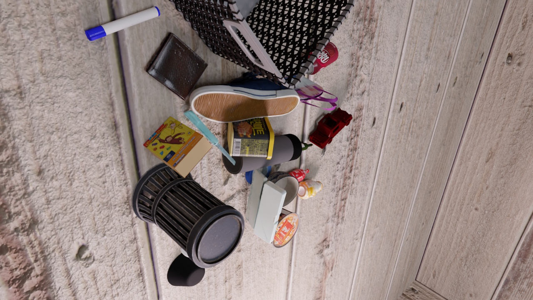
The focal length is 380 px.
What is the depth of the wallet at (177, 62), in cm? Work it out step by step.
Edge pixels: (156, 51), (197, 82)
True size across the line of sight ≈ 10.8 cm
Apparent size = √((197 − 156)² + (82 − 51)²) = 51 px
Depth = focal length × true size ÷ apparent size = 380 × 10.8 ÷ 51 = 80.5 cm
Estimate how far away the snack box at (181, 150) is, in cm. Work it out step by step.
Edge pixels: (158, 127), (198, 162)
True size across the line of sight ≈ 11.5 cm
Apparent size = √((198 − 158)² + (162 − 127)²) = 53 px
Depth = focal length × true size ÷ apparent size = 380 × 11.5 ÷ 53 = 82.5 cm
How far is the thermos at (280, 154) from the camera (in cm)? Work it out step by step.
Edge pixels: (223, 164), (301, 143)
True size across the line of sight ≈ 22.9 cm
Apparent size = √((301 − 223)² + (164 − 143)²) = 81 px
Depth = focal length × true size ÷ apparent size = 380 × 22.9 ÷ 81 = 107.4 cm
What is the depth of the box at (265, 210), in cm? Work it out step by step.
Edge pixels: (256, 170), (270, 242)
True size across the line of sight ≈ 21.5 cm
Apparent size = √((270 − 256)² + (242 − 170)²) = 73 px
Depth = focal length × true size ÷ apparent size = 380 × 21.5 ÷ 73 = 111.9 cm
